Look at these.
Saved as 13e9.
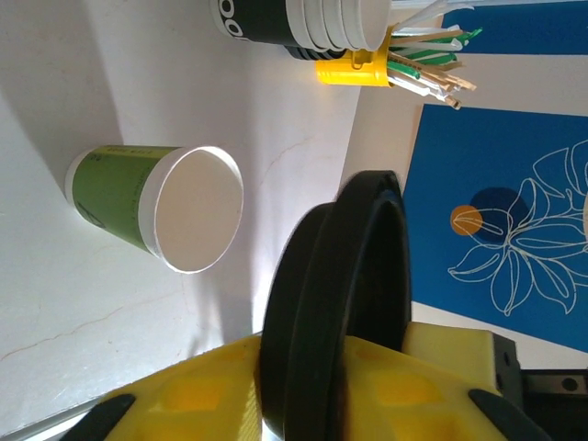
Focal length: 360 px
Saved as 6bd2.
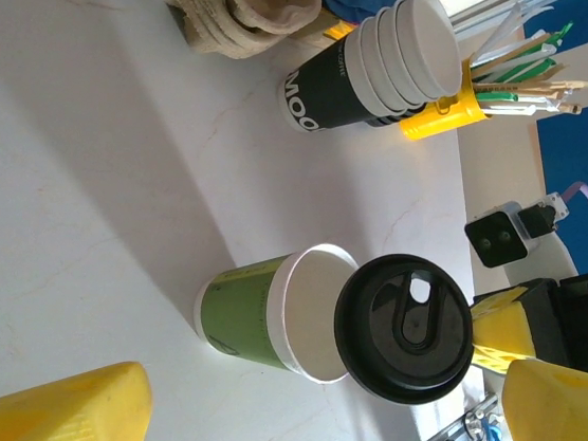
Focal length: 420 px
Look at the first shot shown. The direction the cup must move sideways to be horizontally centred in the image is right.
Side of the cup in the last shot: right.
